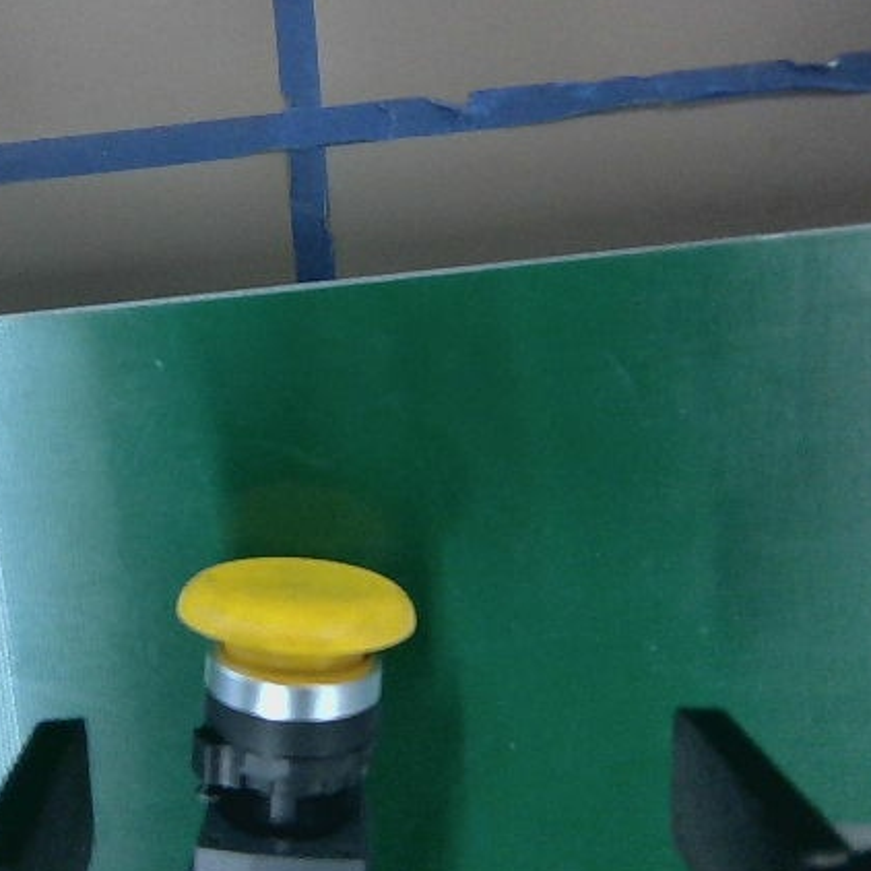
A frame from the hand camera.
lateral/vertical alignment correction for the yellow button at (x=294, y=647)
Left: 1.3 centimeters; up: 1.6 centimeters.
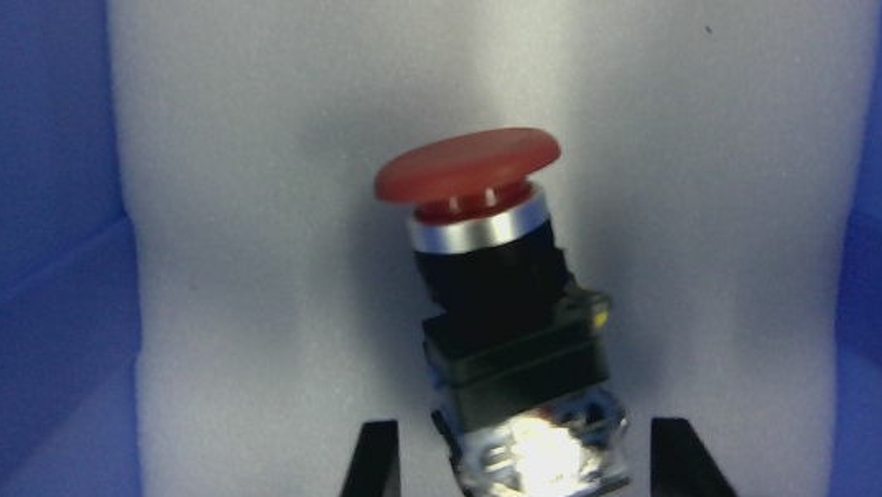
lateral/vertical alignment correction for the red button at (x=489, y=285)
[A] left: 0.7 centimeters; up: 3.7 centimeters
[B] left: 0.7 centimeters; down: 3.7 centimeters
[A] left: 0.7 centimeters; up: 3.7 centimeters
